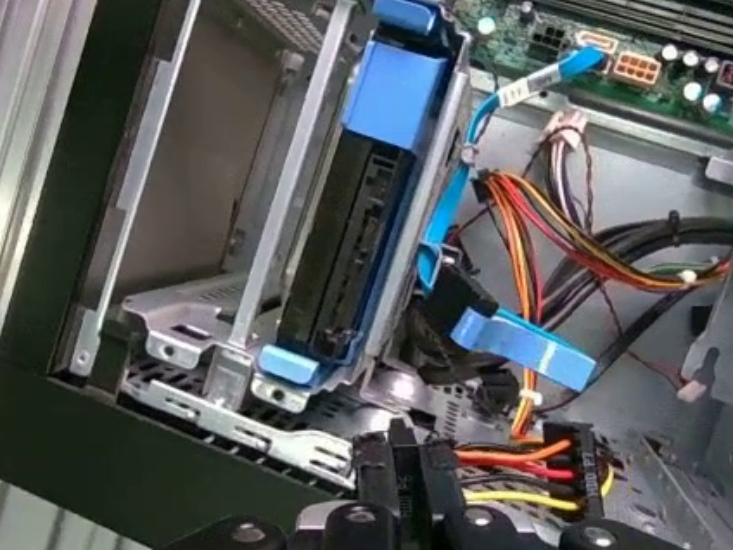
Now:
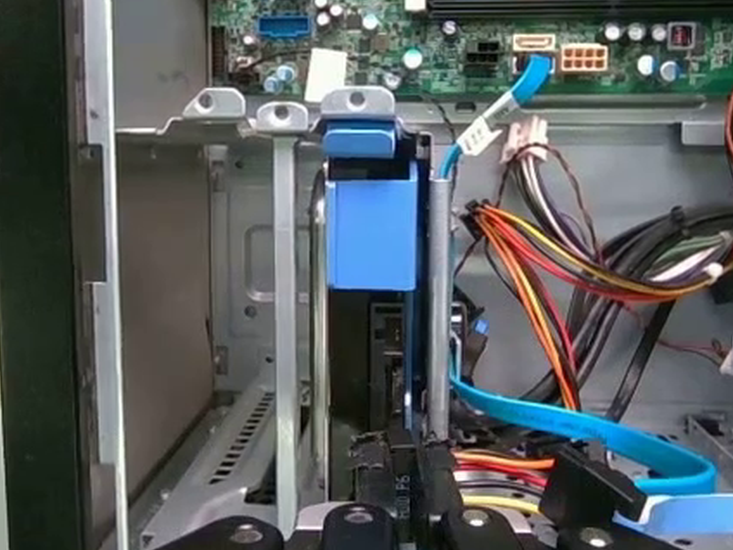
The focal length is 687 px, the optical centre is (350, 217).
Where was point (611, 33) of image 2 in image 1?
[668, 53]
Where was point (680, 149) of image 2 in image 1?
[703, 184]
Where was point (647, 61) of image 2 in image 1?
[694, 88]
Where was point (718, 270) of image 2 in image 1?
[692, 277]
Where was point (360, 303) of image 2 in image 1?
[362, 151]
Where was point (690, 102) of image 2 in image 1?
[725, 143]
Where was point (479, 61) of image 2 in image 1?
[543, 43]
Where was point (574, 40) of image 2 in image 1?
[634, 51]
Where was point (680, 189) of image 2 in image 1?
hidden
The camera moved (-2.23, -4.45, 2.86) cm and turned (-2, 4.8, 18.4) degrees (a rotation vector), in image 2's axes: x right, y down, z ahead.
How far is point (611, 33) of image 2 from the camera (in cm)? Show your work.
Same point in image 1: (668, 53)
Lens distortion: small
With the camera's turn undone = (668, 53) rotated by (2, -4.8, -18.4) degrees = (535, -48)
Parallax in y = -48 - 33 = -81 px
Pixels from centre = -48 - 217 = -265 px
Depth = (focal length × move down - pixels from centre × move ahead) / parallax = (687 × (-4.45) - (-265) × 2.86) / (-81) = (-3057.15 - (-757.9)) / (-81) = -2299.25 / (-81) = 28.4 cm
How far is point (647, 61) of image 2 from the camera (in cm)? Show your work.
Same point in image 1: (694, 88)
Lens distortion: small
With the camera's turn undone = (694, 88) rotated by (2, -4.8, -18.4) degrees = (569, -23)
Parallax in y = -23 - 61 = -84 px
Pixels from centre = -23 - 217 = -240 px
Depth = (focal length × move down - pixels from centre × move ahead) / parallax = (687 × (-4.45) - (-240) × 2.86) / (-84) = (-3057.15 - (-686.4)) / (-84) = -2370.75 / (-84) = 28.2 cm
